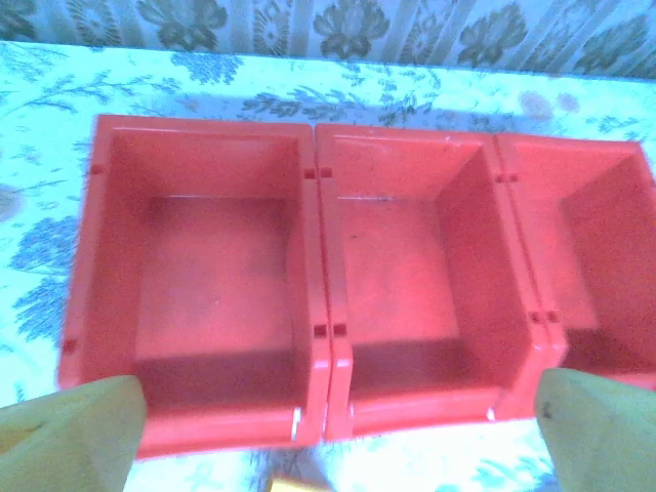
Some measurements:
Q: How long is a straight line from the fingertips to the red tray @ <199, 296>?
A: 194 millimeters
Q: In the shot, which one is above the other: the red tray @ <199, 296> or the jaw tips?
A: the red tray @ <199, 296>
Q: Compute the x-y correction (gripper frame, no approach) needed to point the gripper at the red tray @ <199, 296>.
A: left 90 millimeters and down 74 millimeters
